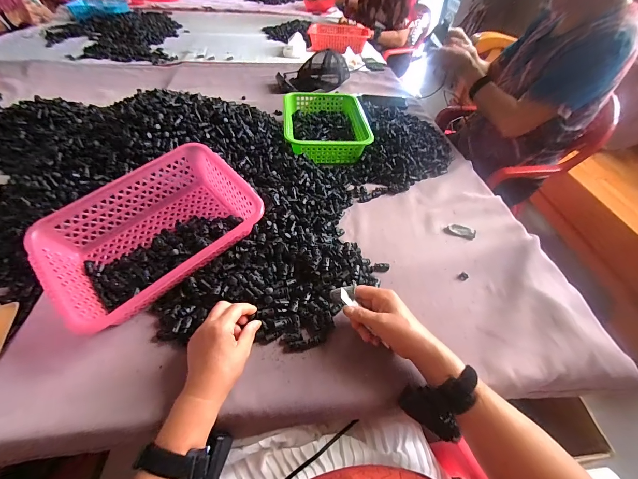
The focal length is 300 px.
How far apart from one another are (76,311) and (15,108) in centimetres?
76.3

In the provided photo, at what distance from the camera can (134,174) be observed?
1.666 ft

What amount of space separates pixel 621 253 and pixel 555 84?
0.746m

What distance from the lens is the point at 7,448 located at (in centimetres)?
33.9

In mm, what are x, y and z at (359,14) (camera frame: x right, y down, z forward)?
(266, -1487, 1963)

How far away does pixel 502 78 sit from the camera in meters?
1.035

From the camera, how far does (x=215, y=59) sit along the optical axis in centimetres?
134.6

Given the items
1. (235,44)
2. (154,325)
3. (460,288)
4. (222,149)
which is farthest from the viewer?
(235,44)

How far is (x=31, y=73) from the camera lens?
1121mm

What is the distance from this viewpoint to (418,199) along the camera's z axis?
2.344ft

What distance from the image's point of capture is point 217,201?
0.578m

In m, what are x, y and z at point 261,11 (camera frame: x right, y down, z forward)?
(-0.434, -1.713, 2.230)

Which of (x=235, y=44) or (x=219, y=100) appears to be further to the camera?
(x=235, y=44)

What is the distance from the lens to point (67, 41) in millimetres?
1425

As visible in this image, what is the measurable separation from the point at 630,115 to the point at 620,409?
1559 millimetres

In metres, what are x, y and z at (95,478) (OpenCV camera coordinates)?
(-0.377, 0.402, 0.499)

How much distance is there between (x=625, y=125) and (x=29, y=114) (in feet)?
8.858

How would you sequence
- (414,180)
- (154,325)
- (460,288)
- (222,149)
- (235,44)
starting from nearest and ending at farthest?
1. (154,325)
2. (460,288)
3. (222,149)
4. (414,180)
5. (235,44)

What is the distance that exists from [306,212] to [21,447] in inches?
19.93

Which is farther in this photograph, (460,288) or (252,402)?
(460,288)

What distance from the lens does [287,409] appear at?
1.265ft

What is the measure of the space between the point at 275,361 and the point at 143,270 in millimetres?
262

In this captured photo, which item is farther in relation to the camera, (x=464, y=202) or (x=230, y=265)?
(x=464, y=202)
